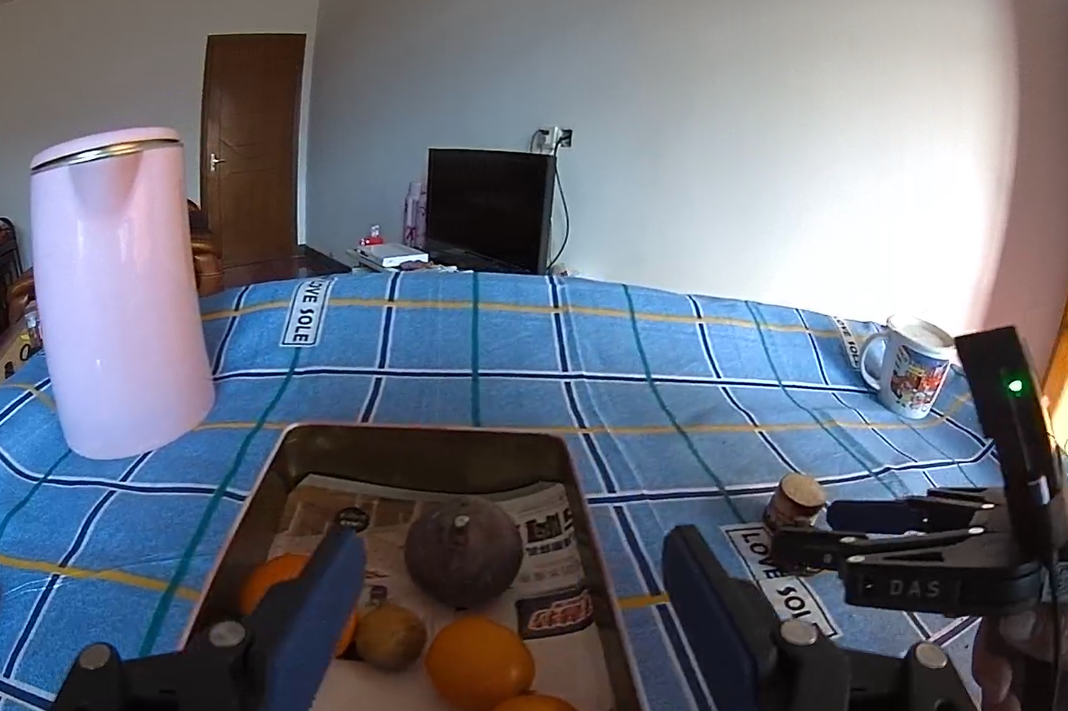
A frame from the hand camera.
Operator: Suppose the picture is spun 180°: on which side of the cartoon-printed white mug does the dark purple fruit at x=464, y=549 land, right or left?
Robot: right
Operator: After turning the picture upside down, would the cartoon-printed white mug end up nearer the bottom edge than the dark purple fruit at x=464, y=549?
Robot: yes
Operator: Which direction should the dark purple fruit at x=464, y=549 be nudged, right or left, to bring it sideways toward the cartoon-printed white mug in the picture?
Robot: right
